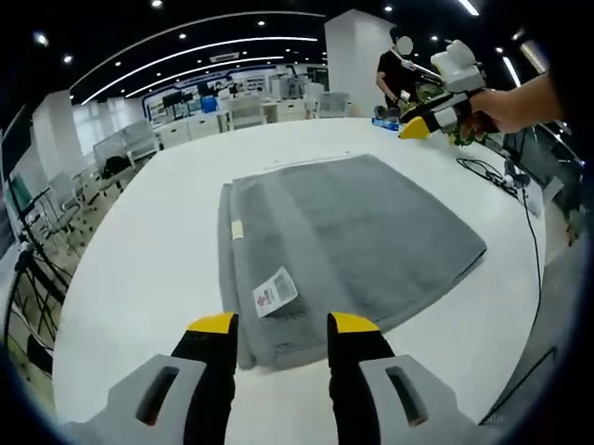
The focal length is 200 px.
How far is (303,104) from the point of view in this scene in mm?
2370

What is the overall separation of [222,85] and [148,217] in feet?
19.951

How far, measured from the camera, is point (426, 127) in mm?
216

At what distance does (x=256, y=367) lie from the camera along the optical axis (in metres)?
0.135

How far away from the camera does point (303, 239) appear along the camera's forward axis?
25.6cm

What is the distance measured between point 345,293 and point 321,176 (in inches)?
10.50

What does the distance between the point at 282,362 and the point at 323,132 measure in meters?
0.787

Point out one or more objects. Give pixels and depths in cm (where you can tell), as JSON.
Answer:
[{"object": "white table", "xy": [148, 269], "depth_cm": 22.2}, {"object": "cable", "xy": [506, 185]}, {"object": "white label", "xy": [276, 290], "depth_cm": 18.7}, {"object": "small tag", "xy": [238, 230], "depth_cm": 27.7}, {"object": "grey towel", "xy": [343, 246], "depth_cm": 24.1}, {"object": "person", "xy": [394, 69]}]

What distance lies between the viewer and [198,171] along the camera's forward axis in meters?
0.482

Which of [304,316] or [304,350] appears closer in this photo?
[304,350]

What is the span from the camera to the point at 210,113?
2.351m

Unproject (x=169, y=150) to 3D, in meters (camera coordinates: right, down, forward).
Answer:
(-0.594, -0.369, 0.779)

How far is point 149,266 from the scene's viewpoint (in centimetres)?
22.6

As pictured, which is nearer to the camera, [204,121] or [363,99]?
[204,121]

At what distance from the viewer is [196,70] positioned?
4065 mm

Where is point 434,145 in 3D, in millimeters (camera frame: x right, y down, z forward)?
(654, -371, 666)

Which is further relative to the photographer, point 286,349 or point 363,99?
point 363,99

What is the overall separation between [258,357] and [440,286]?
0.212m
